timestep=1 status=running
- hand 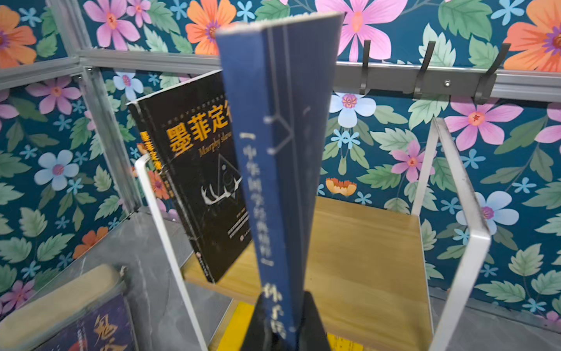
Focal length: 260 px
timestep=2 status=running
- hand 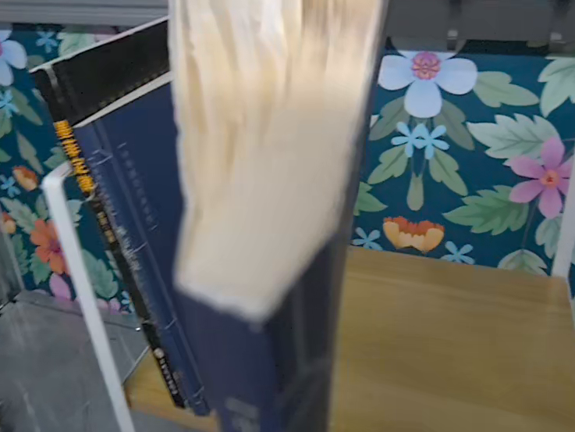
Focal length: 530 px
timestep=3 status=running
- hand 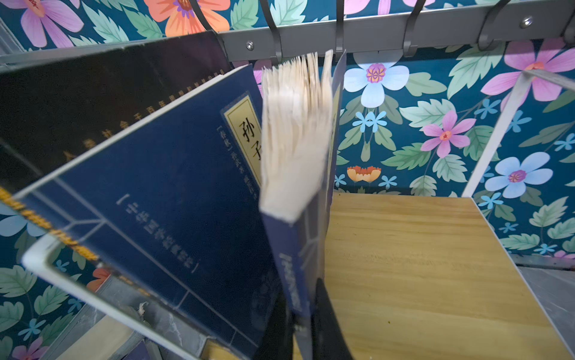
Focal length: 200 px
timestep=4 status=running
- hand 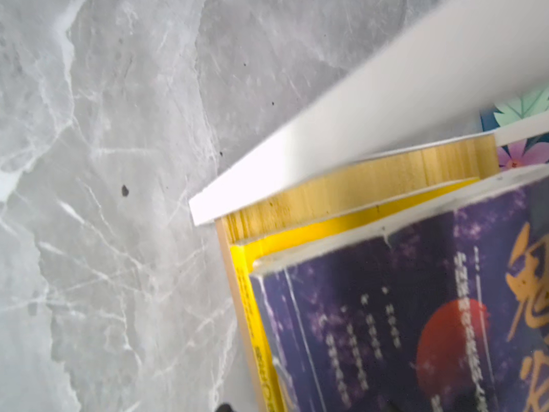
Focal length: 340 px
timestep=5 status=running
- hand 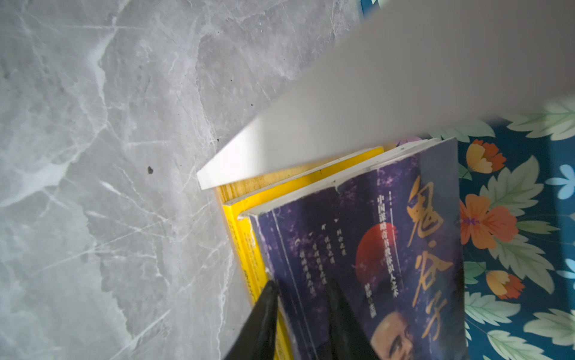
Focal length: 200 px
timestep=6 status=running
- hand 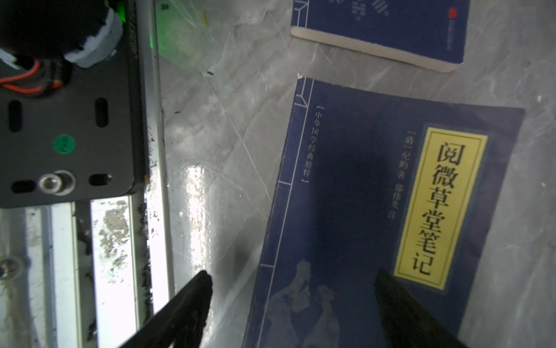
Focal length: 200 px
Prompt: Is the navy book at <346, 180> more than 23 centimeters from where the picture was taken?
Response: no

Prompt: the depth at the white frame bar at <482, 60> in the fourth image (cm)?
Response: About 3.4 centimeters.

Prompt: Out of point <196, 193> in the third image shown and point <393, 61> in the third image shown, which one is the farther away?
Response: That would be point <393, 61> in the third image shown.

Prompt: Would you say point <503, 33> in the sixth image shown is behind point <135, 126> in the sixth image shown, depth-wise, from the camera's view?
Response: yes

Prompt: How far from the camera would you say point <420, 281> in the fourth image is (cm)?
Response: About 11.1 centimeters.

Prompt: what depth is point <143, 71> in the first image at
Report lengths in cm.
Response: The camera is 56.7 centimeters from point <143, 71> in the first image.

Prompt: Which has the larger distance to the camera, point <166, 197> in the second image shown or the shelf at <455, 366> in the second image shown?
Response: The shelf at <455, 366> in the second image shown, I'd say.

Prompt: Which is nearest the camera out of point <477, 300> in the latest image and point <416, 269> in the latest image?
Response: The nearer one is point <416, 269> in the latest image.

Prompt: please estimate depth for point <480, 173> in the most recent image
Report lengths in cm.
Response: Roughly 11.4 centimeters.

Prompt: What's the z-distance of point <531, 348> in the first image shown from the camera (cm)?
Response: Approximately 45.5 centimeters.

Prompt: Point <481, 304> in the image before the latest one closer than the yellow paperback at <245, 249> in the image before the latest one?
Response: no

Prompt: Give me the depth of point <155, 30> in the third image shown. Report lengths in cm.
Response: Around 29.4 centimeters.

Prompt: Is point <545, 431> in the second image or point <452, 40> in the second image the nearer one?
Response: That's point <545, 431> in the second image.

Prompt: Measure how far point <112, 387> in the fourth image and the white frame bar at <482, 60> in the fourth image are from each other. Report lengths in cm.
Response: Approximately 17.1 centimeters.

